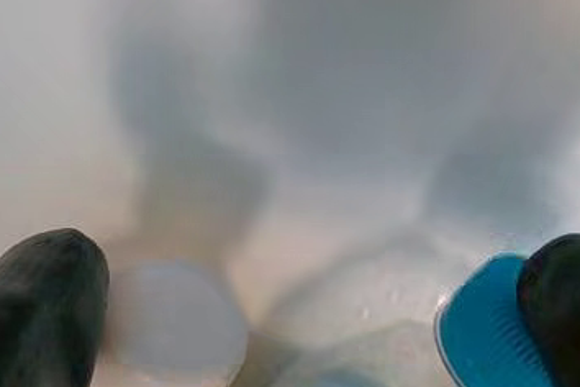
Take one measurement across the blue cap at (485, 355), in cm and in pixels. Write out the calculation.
Actual size ≈ 1.3 cm
Edge pixels: (447, 365), (533, 344)
Size in the image = √((533 - 447)² + (365 - 344)²) = 89 px
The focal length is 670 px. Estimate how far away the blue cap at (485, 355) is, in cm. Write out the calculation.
Distance = focal length × actual size / size in the image = 670 × 1.3 / 89 = 9.8 cm
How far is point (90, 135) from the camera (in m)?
0.13
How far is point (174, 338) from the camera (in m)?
0.11
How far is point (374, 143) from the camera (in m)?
0.13
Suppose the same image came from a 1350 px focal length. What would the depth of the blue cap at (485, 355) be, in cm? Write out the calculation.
Distance = focal length × actual size / size in the image = 1350 × 1.3 / 89 = 19.7 cm
